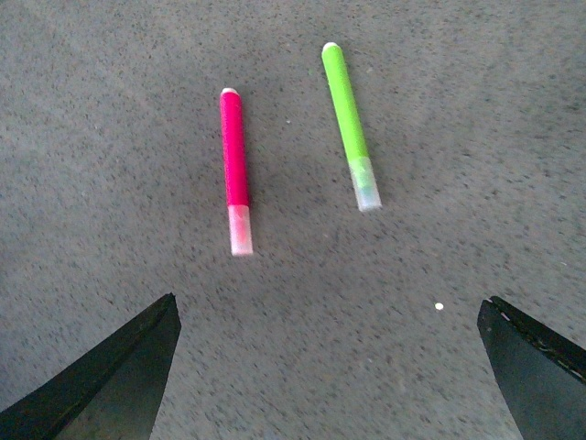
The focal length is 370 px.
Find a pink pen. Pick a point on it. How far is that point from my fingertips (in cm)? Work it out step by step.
Where the fingertips would meet: pixel (322, 306), depth ≈ 10.0 cm
Pink pen: pixel (231, 104), depth ≈ 28.6 cm
Ahead = object depth − fingertip depth = 28.6 − 10.0 = 18.6 cm
Right of the fingertips ≈ -5.7 cm
Down from the fingertips ≈ -11.6 cm
Total distance = √(ahead² + right² + down²) = √(18.6² + (-5.7)² + (-11.6)²) = 22.6 cm
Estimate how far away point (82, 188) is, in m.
0.314
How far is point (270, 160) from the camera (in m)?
0.283
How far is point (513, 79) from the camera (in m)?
0.256
